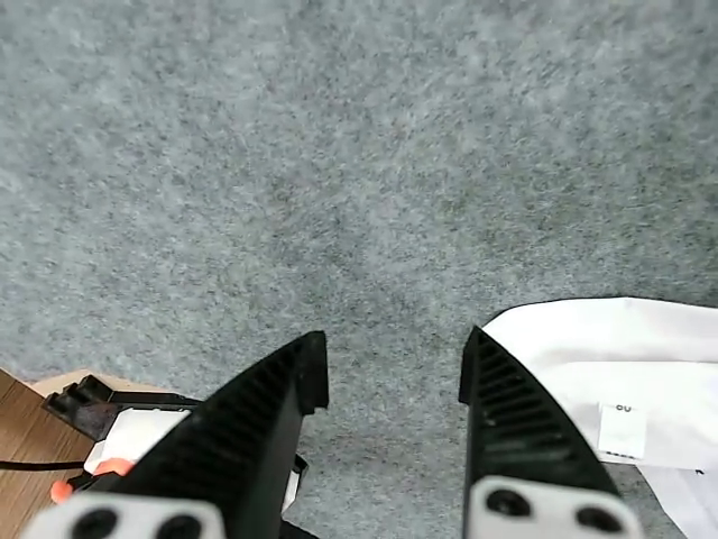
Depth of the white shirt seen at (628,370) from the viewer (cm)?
About 19.7 cm
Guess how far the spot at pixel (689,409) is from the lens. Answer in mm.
About 189 mm
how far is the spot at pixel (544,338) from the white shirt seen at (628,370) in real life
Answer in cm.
About 3.5 cm
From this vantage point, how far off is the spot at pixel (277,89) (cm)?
About 14.9 cm
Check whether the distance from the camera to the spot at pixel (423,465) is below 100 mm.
Nope
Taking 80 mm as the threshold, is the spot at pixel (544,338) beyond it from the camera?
Yep
